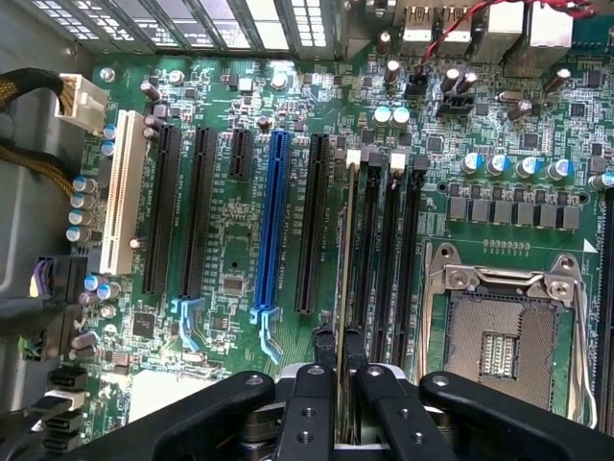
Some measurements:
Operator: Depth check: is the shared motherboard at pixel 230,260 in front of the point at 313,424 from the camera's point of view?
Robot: No
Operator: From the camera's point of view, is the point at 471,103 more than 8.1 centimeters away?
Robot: Yes
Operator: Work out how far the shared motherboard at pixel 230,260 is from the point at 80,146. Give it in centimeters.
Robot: 11.0 centimeters
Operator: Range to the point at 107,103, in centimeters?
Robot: 21.1 centimeters
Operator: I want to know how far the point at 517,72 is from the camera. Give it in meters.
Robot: 0.184 meters
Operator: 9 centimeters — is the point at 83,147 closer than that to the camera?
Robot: No
